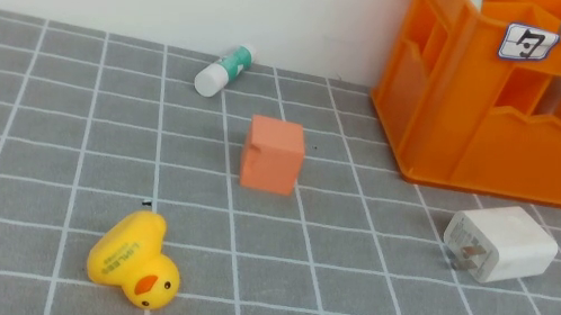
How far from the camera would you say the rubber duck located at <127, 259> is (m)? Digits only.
0.336
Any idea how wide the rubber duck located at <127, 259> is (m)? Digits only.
0.044
